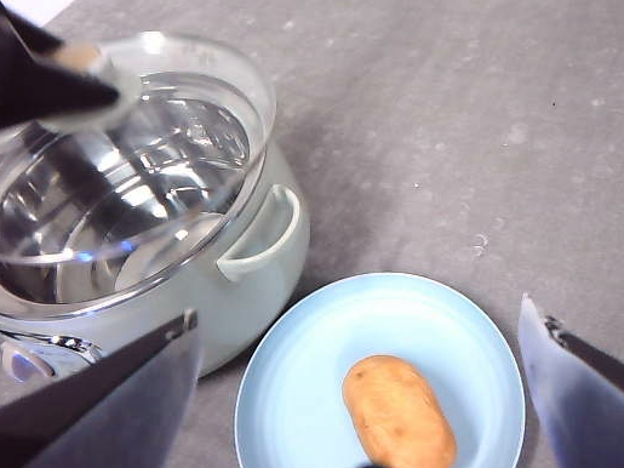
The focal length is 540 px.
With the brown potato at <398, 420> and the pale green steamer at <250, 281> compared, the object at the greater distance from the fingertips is the pale green steamer.
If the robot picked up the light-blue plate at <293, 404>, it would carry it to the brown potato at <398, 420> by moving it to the right in the frame.
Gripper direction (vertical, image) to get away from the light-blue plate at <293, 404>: up.
